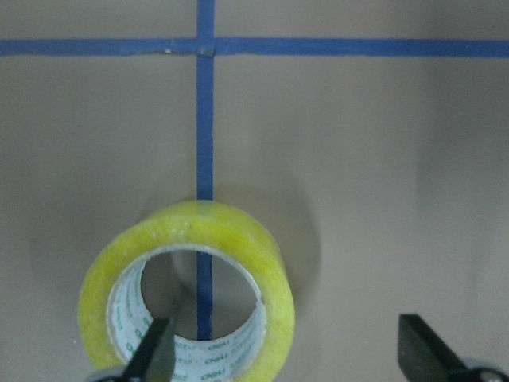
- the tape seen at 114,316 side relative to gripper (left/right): left
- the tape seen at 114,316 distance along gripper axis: 3 centimeters
